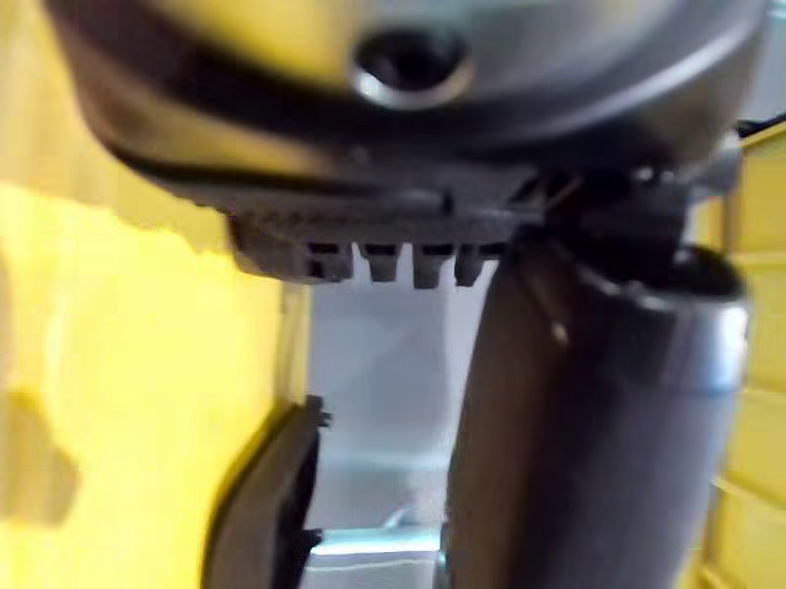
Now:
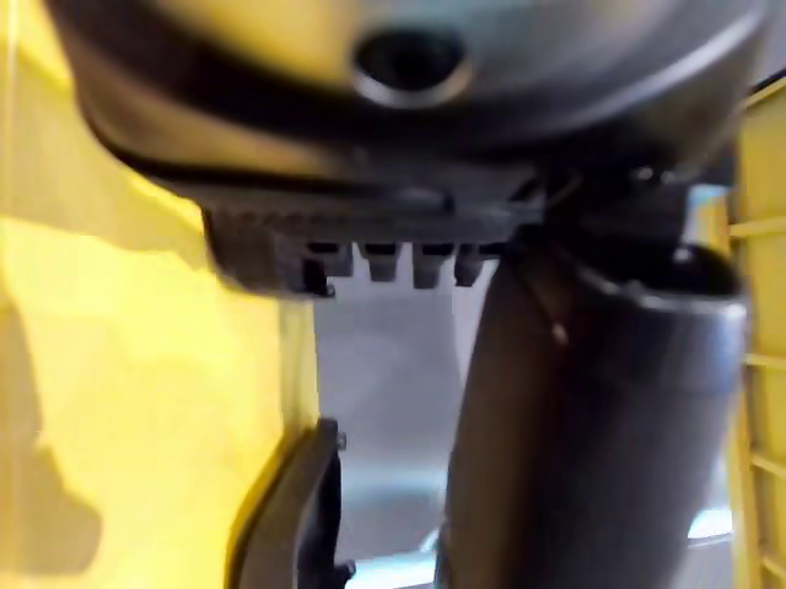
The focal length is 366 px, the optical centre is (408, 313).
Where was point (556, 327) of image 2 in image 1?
on the gripper
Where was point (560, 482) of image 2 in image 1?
on the gripper
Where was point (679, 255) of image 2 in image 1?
on the gripper
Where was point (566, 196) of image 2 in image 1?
on the gripper
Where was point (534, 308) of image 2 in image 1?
on the gripper
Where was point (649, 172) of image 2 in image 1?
on the gripper
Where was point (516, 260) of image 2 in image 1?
on the gripper
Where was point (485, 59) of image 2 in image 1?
on the gripper
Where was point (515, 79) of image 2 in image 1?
on the gripper
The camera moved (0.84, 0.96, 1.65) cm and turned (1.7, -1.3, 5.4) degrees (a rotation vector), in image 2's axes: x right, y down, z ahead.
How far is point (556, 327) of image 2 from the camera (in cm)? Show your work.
Match in image 1: it moves with the camera, so can't triangulate
Depth ≈ 5.0 cm
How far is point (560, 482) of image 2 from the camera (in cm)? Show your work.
Match in image 1: it moves with the camera, so can't triangulate
Depth ≈ 5.2 cm
